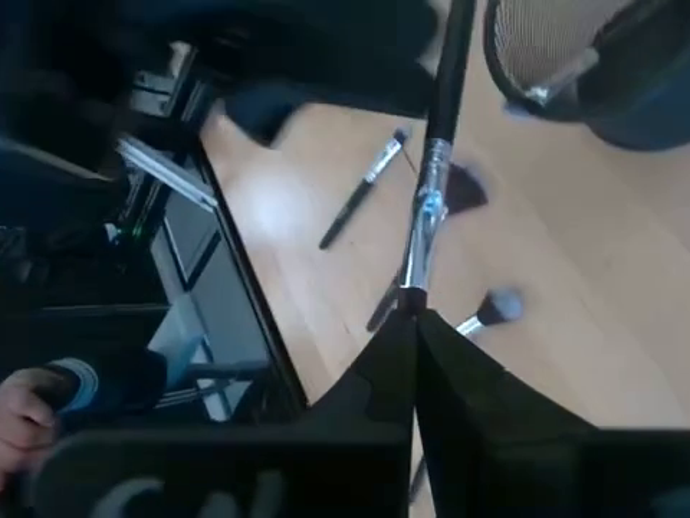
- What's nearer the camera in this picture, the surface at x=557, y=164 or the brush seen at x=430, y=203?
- The brush seen at x=430, y=203
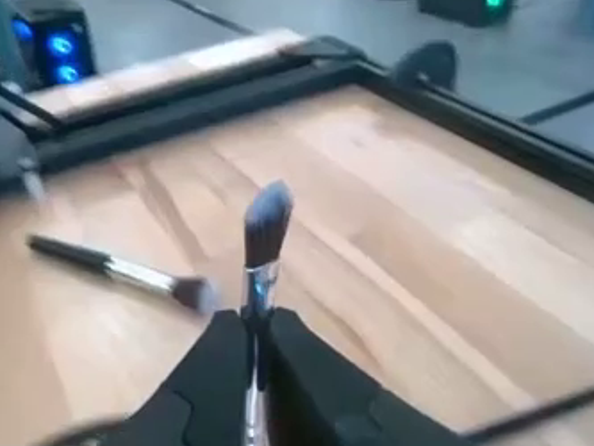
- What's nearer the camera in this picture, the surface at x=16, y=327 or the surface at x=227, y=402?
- The surface at x=227, y=402
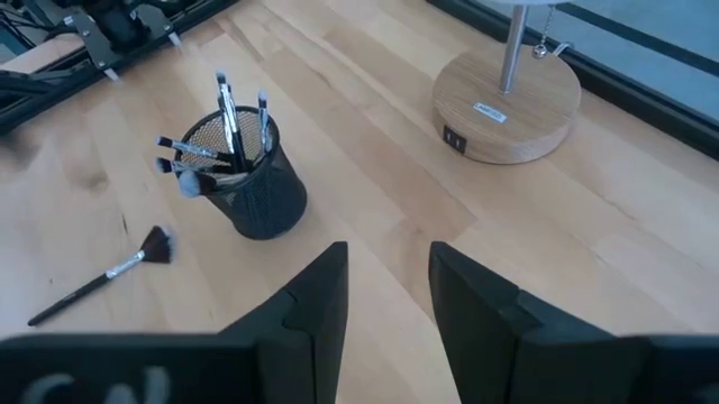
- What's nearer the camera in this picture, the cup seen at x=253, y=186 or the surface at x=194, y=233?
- The cup seen at x=253, y=186
